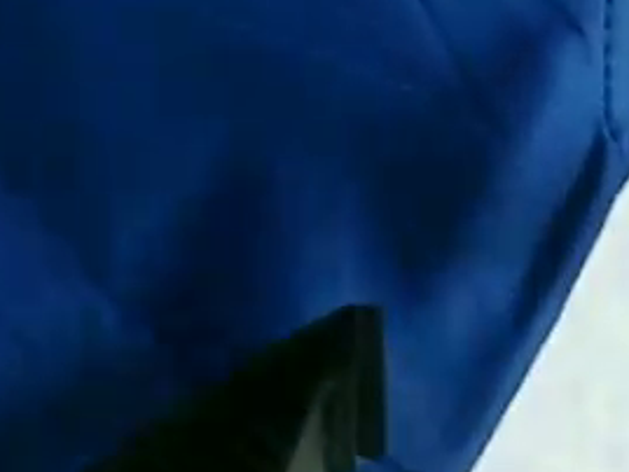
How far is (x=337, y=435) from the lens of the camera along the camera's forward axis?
4.76 inches

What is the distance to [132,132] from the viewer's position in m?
0.14

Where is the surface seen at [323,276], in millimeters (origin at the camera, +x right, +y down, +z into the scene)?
(1, 6, 146)

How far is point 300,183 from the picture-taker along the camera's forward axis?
146mm

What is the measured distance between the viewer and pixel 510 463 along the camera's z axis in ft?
0.55

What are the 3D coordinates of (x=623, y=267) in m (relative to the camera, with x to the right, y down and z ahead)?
(0.050, 0.005, 0.168)

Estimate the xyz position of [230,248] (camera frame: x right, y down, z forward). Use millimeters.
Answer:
(-11, 2, 145)

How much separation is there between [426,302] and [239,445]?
0.05 meters

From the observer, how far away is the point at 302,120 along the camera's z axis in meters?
0.15

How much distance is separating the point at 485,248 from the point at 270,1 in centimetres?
4.6

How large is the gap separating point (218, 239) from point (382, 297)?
24mm

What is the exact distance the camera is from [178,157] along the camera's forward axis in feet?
0.47

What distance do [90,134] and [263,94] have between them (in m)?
0.02

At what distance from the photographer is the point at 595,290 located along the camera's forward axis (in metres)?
0.17

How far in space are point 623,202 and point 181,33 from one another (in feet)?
0.25

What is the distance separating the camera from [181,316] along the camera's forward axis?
0.475 ft

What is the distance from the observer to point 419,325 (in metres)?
0.15
